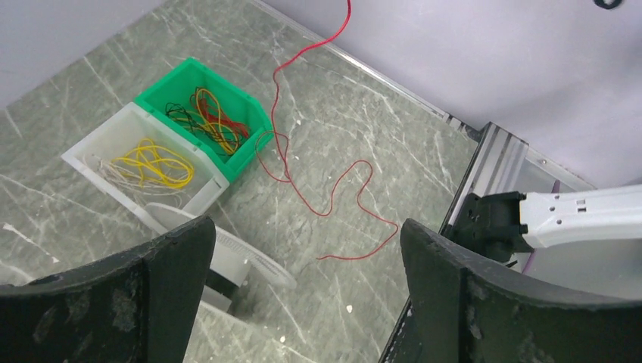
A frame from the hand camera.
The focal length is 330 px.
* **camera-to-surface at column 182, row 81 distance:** 531 millimeters
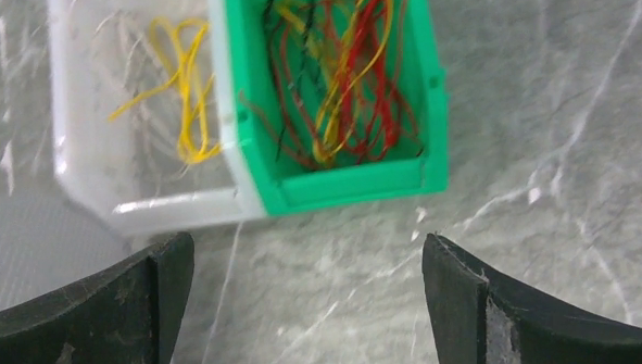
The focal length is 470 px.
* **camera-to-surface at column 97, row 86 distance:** 326 millimeters
